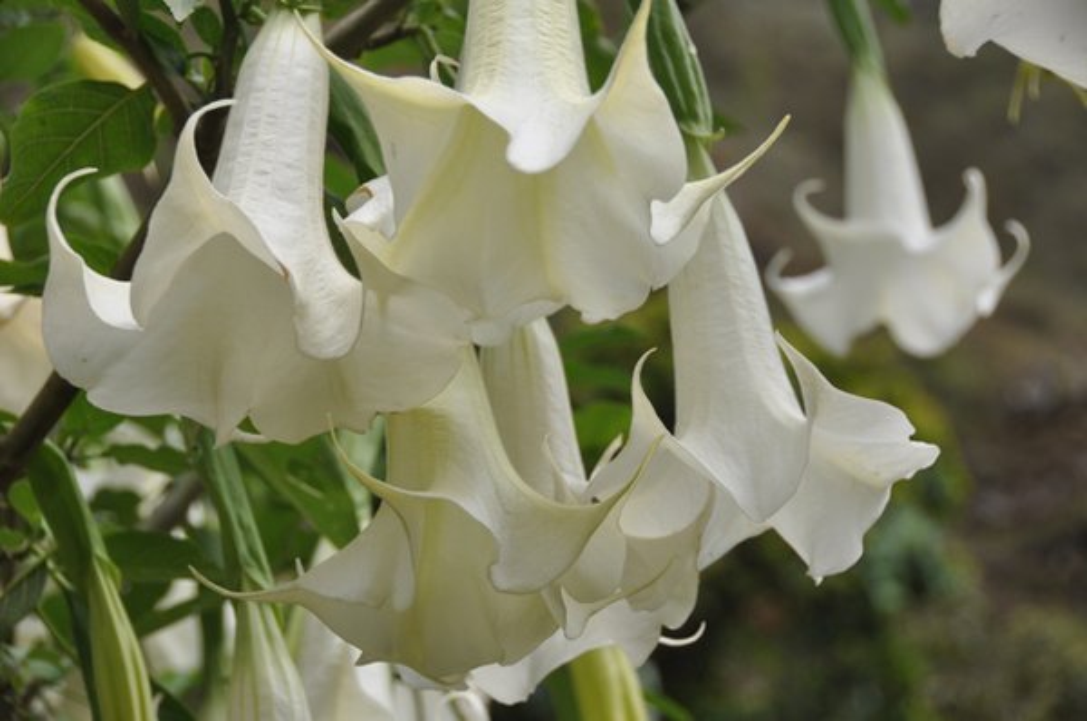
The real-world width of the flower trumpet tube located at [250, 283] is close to 16.6 centimetres.
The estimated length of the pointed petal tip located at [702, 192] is 7.1 centimetres.
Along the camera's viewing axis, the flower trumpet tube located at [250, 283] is 104.9 centimetres out.
